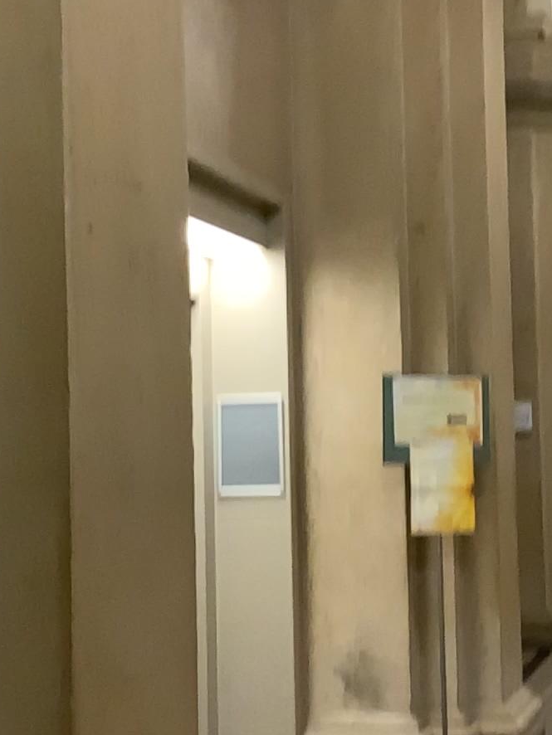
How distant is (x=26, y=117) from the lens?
8.00 ft

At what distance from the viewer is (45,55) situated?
2439 millimetres

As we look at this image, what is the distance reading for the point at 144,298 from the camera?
2.69 m

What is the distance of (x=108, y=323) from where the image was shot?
2555 millimetres

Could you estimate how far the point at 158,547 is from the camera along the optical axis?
265 cm
